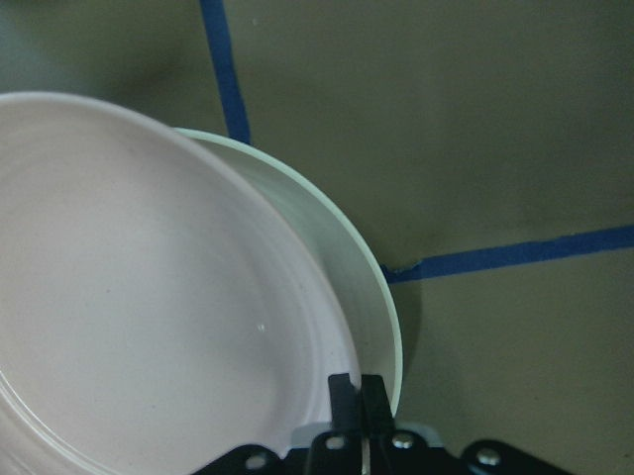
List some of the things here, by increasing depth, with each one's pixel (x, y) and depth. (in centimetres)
1. blue tape: [577, 244], 20.0 cm
2. blue tape: [232, 111], 20.5 cm

